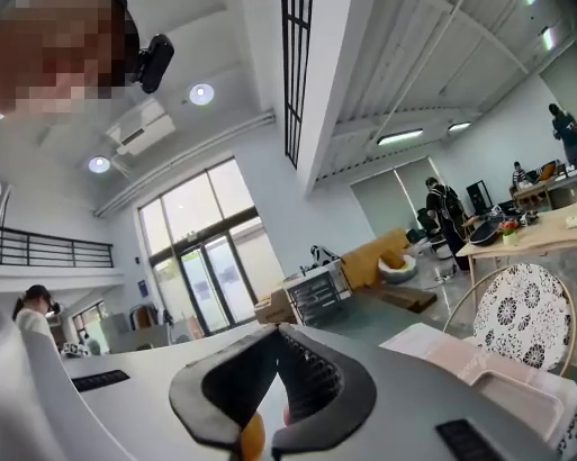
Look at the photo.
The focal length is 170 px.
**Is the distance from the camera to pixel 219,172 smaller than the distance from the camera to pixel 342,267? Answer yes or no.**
no

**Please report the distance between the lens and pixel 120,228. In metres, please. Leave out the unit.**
3.82

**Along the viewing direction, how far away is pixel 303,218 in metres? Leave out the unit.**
3.99

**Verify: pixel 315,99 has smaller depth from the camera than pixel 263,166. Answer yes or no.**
yes

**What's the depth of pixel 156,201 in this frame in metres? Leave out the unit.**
4.28

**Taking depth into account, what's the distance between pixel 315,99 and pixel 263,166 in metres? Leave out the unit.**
2.71

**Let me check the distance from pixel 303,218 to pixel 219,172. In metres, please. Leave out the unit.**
2.65

